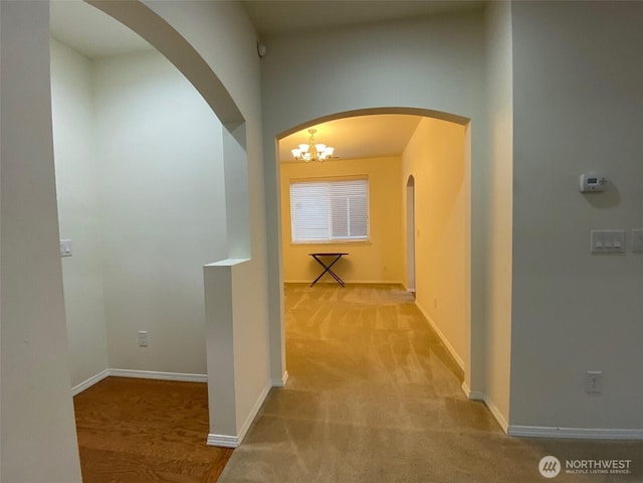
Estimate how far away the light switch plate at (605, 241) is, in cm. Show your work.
Edge pixels: (590, 241), (625, 241)
Real size ≈ 19.5 cm
Size in pixels = 625 - 590 = 35 px
Focal length ≈ 290 px
Depth = focal length * real size / size in pixels = 290 * 19.5 / 35 = 161.6 cm
